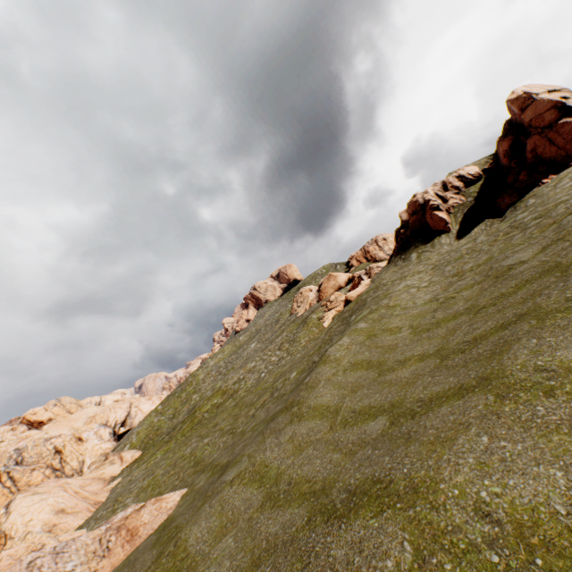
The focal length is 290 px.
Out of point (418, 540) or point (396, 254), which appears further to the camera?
point (396, 254)

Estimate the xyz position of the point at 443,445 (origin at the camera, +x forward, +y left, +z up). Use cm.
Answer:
(496, -274, -277)

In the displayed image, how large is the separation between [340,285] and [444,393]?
2364 inches

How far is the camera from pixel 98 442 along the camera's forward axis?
6881 cm

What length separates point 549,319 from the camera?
670cm

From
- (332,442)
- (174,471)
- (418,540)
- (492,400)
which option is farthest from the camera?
(174,471)

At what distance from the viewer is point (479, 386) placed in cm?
604

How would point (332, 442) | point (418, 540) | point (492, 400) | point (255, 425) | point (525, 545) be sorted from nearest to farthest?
point (525, 545) → point (418, 540) → point (492, 400) → point (332, 442) → point (255, 425)

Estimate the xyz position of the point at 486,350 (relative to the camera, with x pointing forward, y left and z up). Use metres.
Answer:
(7.53, -5.28, -1.71)

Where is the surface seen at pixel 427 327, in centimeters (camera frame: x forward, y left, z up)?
(1335, -661, -194)

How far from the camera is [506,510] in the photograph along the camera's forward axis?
3396 millimetres

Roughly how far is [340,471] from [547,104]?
95.6ft

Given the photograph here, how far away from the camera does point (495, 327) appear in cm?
860

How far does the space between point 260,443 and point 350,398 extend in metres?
4.44

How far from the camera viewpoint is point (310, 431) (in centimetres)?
1059

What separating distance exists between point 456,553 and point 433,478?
1.14m

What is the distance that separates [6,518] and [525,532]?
132ft

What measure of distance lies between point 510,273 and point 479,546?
12.1 meters

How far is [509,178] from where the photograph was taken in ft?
82.0

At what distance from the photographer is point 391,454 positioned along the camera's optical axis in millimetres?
5961

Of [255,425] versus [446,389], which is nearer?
[446,389]

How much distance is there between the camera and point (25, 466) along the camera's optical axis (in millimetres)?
56344

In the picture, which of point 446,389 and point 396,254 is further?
point 396,254
